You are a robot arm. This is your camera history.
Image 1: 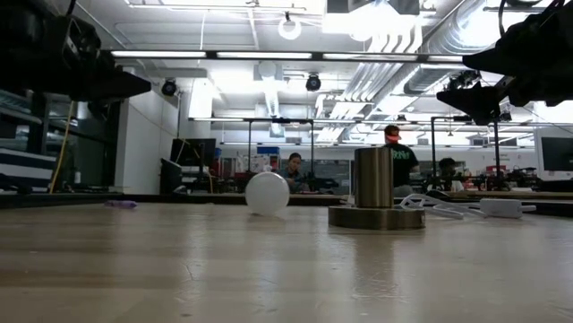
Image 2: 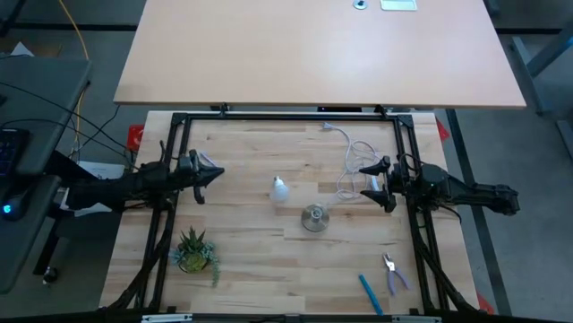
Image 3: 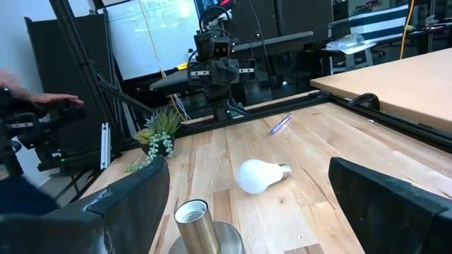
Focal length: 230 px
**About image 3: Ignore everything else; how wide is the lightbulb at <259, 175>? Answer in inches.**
1.9

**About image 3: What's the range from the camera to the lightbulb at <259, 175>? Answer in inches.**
15.0

